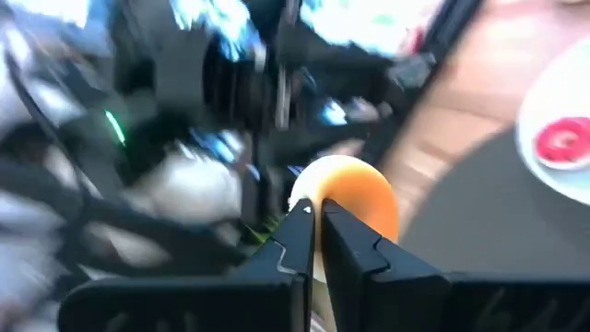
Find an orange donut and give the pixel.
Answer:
(355, 205)

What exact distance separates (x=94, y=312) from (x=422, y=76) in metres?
0.523

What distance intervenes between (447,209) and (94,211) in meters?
0.471

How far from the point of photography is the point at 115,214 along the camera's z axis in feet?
1.416

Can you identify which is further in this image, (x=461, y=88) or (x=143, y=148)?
(x=461, y=88)

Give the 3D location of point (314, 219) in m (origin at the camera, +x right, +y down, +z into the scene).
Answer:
(0.006, 0.016, 0.089)

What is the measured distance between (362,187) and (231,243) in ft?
1.322

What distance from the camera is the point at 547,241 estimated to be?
0.255 m

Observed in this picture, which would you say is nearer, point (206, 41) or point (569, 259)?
point (206, 41)

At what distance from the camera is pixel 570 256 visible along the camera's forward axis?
0.780 feet

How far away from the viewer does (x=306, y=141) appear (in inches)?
7.86

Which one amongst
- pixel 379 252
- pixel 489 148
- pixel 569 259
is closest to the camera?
pixel 379 252

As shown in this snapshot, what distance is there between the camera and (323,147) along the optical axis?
0.203 meters

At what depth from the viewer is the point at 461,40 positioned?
0.460 metres

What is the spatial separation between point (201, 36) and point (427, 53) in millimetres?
418

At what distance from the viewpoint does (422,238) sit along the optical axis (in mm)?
368

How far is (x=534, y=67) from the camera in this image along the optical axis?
0.335 metres

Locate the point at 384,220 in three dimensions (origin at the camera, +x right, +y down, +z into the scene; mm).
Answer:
(36, 22, 117)
